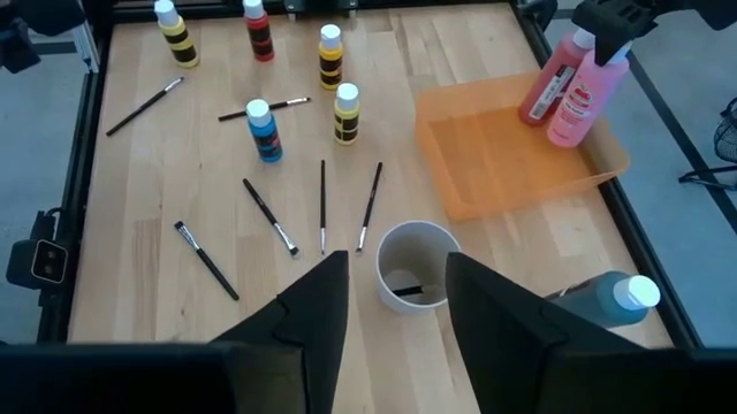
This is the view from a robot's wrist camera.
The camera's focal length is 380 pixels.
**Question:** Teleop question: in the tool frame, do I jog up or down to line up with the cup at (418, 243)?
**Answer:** down

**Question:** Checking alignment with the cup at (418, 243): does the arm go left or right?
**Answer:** right

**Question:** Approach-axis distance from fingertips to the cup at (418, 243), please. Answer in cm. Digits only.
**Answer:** 26.9

